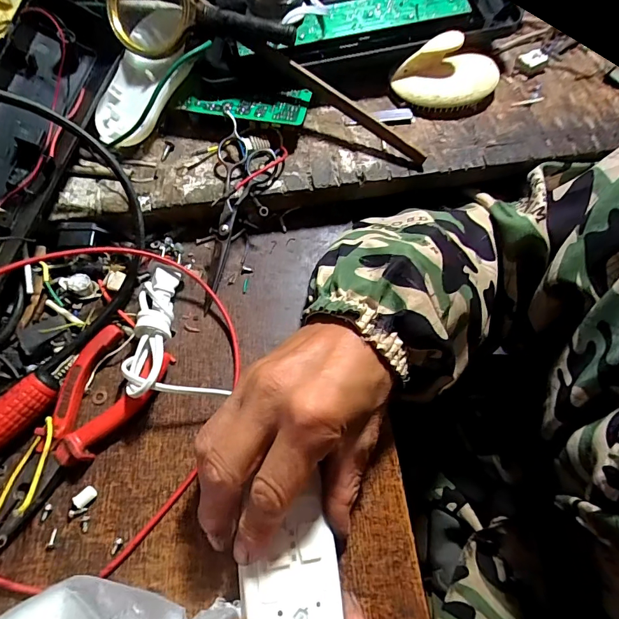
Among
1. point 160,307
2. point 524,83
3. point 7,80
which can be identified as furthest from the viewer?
point 524,83

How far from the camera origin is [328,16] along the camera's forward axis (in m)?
0.35

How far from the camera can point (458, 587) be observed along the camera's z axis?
427 mm

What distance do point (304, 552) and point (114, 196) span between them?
0.28 meters

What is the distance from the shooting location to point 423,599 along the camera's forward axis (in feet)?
0.76

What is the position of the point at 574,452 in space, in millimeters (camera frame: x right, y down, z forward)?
(193, 104, 296)

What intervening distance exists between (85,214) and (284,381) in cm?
22.0

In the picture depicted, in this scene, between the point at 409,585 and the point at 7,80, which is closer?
the point at 409,585

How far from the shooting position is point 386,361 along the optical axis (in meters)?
0.23

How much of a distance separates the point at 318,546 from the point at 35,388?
0.20 metres

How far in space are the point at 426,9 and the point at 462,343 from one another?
0.30 m

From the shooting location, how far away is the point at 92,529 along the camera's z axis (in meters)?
0.24

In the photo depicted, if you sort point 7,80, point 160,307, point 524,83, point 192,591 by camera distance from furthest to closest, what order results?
point 524,83 > point 7,80 > point 160,307 > point 192,591

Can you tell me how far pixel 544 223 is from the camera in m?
0.31

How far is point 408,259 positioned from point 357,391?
88mm

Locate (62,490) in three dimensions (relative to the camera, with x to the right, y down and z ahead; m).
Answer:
(-0.155, 0.114, 0.254)

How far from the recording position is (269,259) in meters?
0.33

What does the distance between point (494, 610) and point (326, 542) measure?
0.32 meters

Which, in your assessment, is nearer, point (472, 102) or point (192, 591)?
point (192, 591)

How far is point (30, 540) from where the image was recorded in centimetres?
24.3

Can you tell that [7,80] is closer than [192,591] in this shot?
No

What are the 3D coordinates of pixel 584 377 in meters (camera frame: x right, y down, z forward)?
(0.197, 0.048, 0.290)

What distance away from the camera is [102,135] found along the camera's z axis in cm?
33.0
